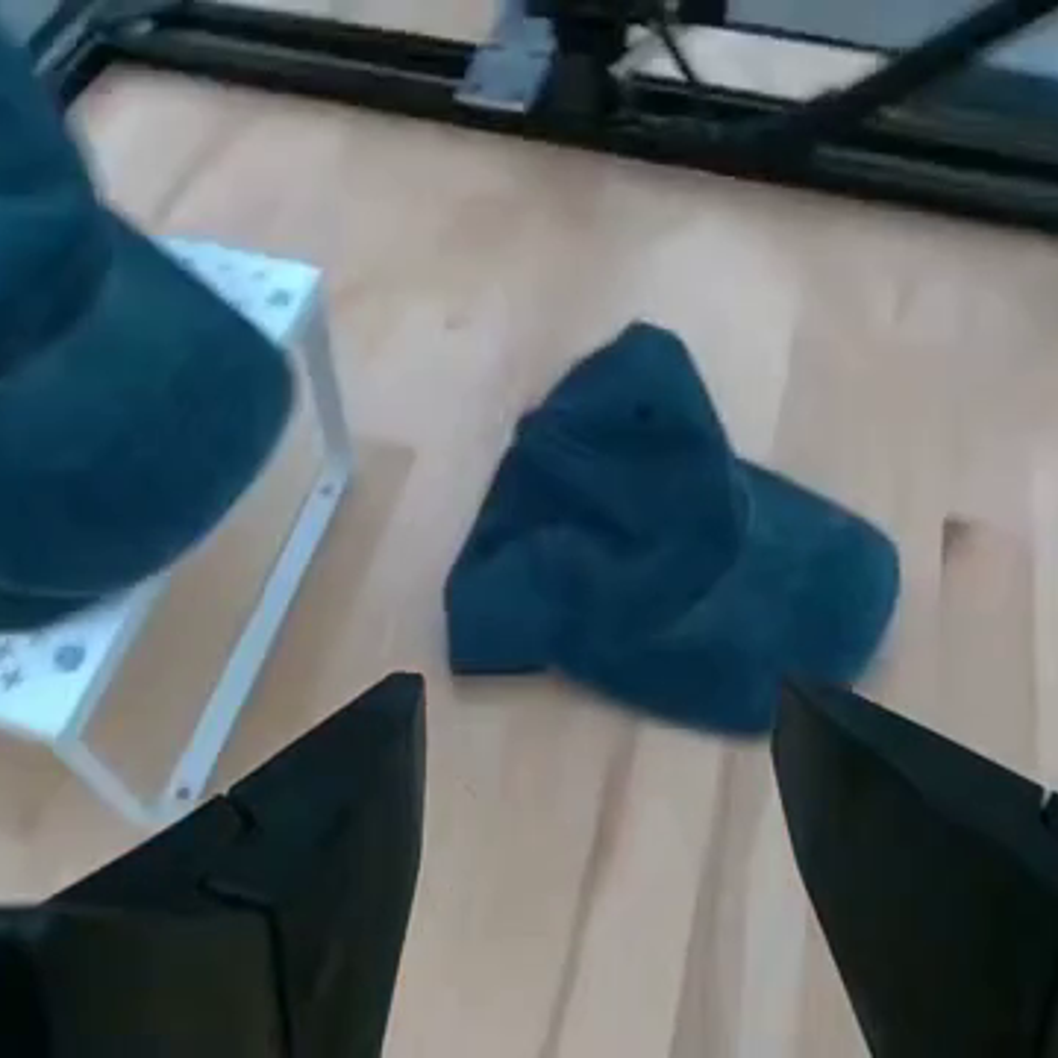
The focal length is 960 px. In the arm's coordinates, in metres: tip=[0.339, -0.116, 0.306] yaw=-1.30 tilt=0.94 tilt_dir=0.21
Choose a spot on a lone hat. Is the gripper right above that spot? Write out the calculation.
Lone hat: at (662, 545)
Where the gripper would land: (473, 1033)
Gap right in the image ≈ 0.081 m
Gap up in the image ≈ 0.194 m
Image right, in the arm's axes = (cos(yaw), sin(yaw)) = (cos(-1.30), sin(-1.30)) = (0.267, -0.964)
Image up, in the arm's axes = (-sin(yaw), cos(yaw)) = (0.964, 0.267)
Move = gap right × image right + gap up × image up = 0.081 × (0.267, -0.964) + 0.194 × (0.964, 0.267) = (0.209, -0.026) m
New position = tip + move = (0.339, -0.116) + (0.209, -0.026) = (0.548, -0.142) m
Distance to move = √(0.209² + (-0.026)²) = 0.211 m
Lined up (within 0.02 m)? 0.211 ≥ 0.02, so no
